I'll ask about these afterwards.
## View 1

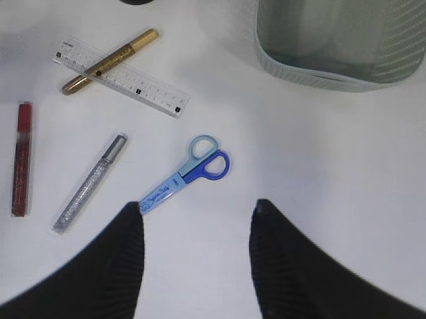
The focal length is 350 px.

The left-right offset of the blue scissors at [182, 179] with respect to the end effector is 0.01 metres left.
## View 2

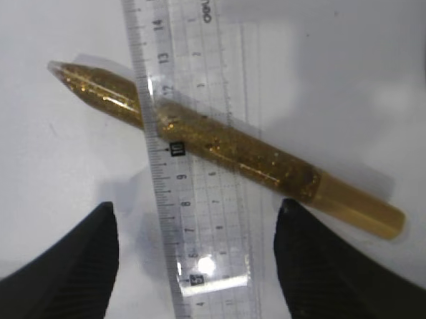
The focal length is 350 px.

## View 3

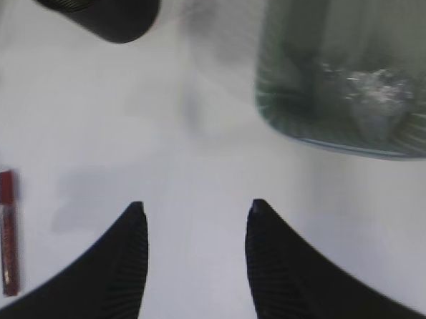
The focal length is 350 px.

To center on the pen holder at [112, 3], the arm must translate left.
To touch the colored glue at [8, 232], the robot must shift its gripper 0.19 metres left, 0.17 metres down and 0.20 metres forward.
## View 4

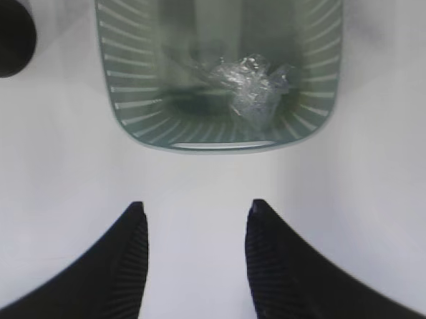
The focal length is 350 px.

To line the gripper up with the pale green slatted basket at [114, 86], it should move 0.05 metres left and 0.00 metres up.
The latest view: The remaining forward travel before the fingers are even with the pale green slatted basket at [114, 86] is 0.14 metres.
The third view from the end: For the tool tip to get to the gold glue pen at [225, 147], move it 0.01 metres right, 0.02 metres up and 0.01 metres forward.
